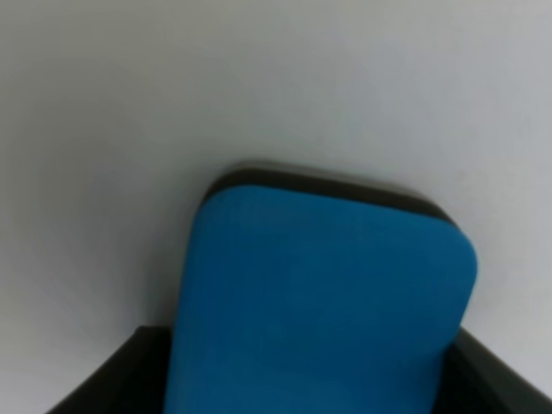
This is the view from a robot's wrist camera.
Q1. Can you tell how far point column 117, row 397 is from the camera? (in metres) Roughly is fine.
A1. 0.09

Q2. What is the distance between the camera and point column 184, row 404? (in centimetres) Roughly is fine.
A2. 11

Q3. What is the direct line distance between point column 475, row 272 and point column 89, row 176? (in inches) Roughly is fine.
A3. 3

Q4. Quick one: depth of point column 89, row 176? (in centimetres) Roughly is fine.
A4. 11

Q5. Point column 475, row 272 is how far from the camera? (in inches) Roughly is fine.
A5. 4

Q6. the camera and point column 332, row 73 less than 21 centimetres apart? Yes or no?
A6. yes

